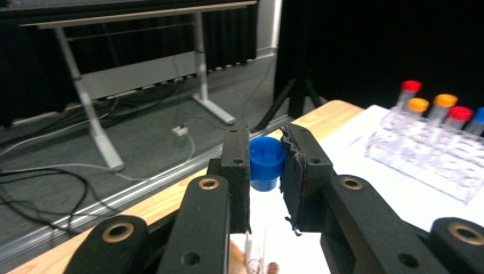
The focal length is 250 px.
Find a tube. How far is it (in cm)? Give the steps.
Location: (265, 163)
Opposite edges: (267, 136), (267, 191)
Span in pixels = 191 - 136 = 55 px
Real span ≈ 2.1 cm
Distance = focal length · real span / span in pixels = 250 · 2.1 / 55 = 9.5 cm
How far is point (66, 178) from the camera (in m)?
1.24
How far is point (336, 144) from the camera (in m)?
0.47
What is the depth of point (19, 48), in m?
1.47
